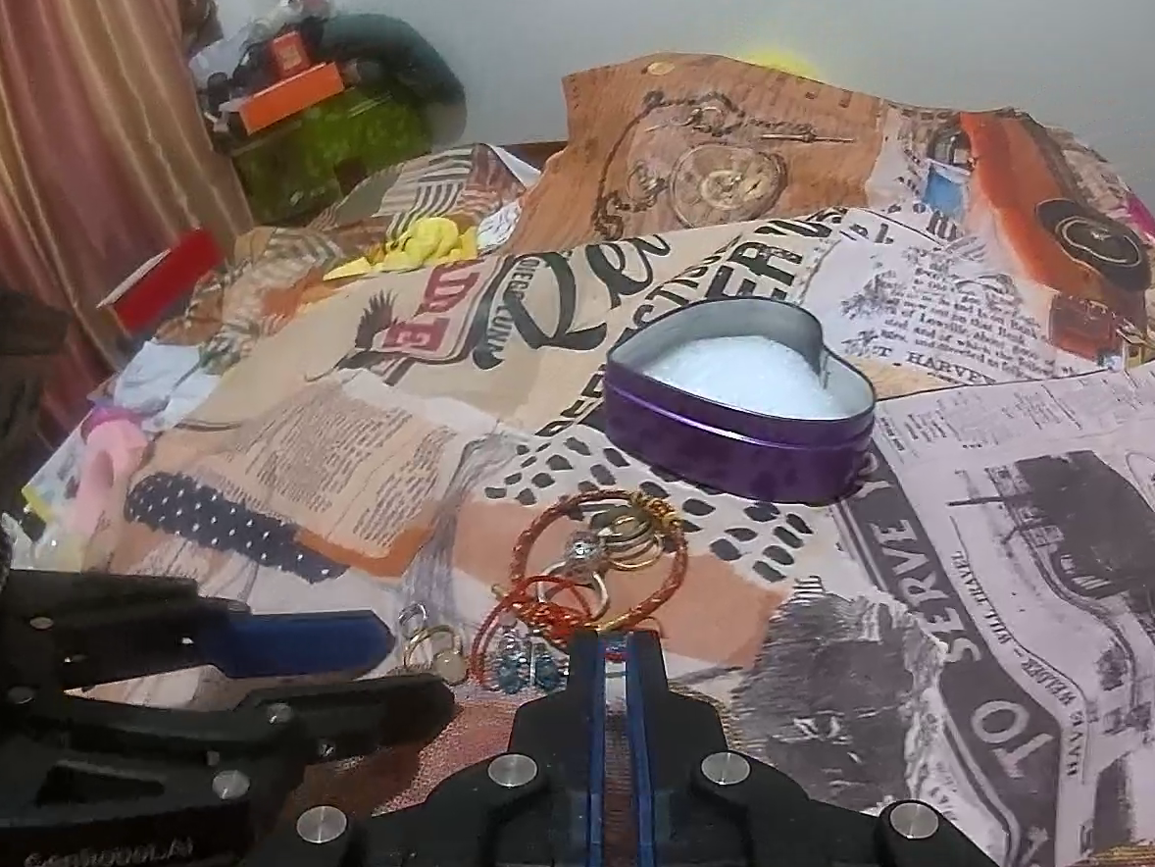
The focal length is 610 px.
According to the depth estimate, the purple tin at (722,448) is two hundred five millimetres from the camera.
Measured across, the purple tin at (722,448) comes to ninety-eight millimetres.
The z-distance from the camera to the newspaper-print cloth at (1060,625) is one hundred forty-six millimetres.
